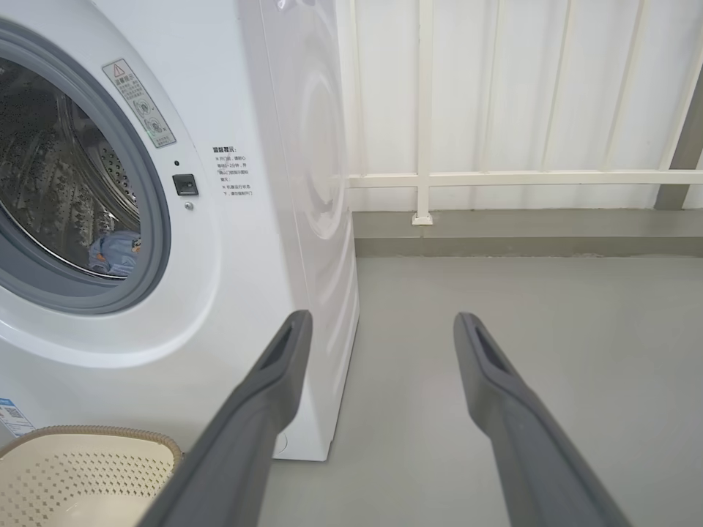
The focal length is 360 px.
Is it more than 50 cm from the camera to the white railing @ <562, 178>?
Yes.

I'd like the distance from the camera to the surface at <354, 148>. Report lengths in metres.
It's about 1.097 m away.

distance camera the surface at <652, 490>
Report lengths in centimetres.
Close to 45.5 cm.

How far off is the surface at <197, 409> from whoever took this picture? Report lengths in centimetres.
Roughly 51.4 cm.

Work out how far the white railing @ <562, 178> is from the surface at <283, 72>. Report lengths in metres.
That's roughly 0.980 m.

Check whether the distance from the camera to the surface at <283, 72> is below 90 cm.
Yes.

